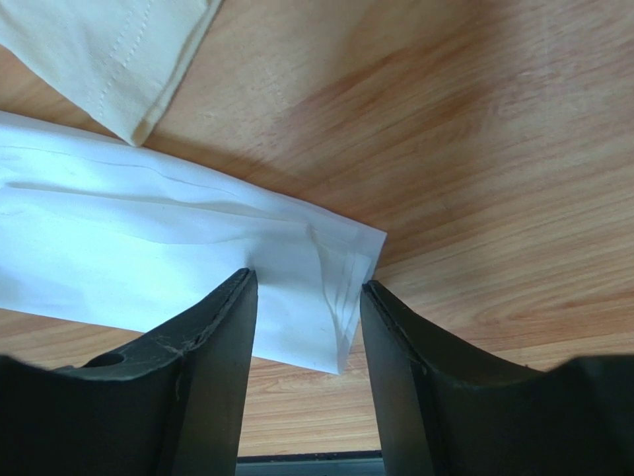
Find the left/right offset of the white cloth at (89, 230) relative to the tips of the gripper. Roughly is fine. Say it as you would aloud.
left: eight centimetres
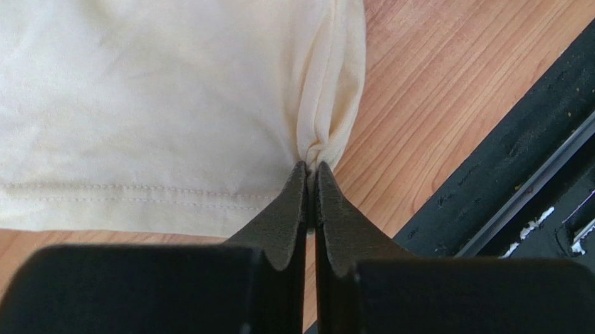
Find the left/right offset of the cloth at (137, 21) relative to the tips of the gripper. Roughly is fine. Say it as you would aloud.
left: six centimetres
